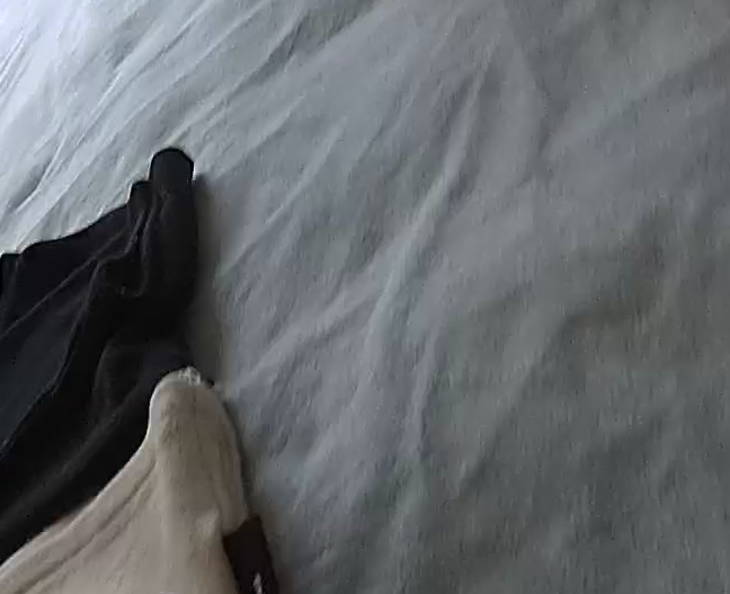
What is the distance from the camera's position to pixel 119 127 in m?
0.453

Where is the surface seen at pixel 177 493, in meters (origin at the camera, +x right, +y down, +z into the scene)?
(-0.047, 0.048, 0.202)

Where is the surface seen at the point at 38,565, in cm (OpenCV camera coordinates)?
(-10.2, 8.2, 23.9)

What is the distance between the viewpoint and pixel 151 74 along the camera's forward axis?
465mm

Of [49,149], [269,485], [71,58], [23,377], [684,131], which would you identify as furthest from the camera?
[71,58]

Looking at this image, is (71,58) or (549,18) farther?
(71,58)

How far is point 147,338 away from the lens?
0.889ft

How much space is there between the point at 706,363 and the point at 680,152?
59mm

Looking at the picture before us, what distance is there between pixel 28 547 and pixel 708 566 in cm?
21.2

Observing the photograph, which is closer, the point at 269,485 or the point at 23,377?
the point at 269,485

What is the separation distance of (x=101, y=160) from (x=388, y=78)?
21.2 cm

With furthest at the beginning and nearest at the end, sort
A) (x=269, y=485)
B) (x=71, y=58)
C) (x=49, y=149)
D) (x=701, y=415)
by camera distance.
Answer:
(x=71, y=58) → (x=49, y=149) → (x=269, y=485) → (x=701, y=415)

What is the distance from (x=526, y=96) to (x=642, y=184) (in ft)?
0.202

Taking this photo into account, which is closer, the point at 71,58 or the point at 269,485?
the point at 269,485

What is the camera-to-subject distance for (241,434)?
23.7cm

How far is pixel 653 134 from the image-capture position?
197mm

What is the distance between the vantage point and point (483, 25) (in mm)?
275

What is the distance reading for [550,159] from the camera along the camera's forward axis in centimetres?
21.8

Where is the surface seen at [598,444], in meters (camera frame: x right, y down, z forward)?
(0.046, 0.028, 0.159)

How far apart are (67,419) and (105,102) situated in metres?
0.280

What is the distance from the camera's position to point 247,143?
0.339 meters

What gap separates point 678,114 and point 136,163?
284 millimetres

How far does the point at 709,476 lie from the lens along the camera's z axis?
0.457 ft
